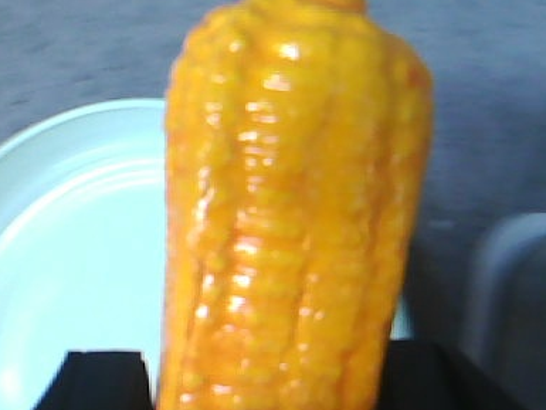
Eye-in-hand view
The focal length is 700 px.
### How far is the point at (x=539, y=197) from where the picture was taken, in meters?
0.244 m from the camera.

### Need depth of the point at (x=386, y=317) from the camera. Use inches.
Looks like 3.8 in.

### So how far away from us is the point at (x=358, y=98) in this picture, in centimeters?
8.9 cm.

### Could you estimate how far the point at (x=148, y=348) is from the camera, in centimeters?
I'd say 25.9 cm.

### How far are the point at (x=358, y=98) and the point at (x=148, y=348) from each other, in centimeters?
19.2 cm or so.

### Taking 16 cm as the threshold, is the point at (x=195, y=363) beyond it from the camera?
no

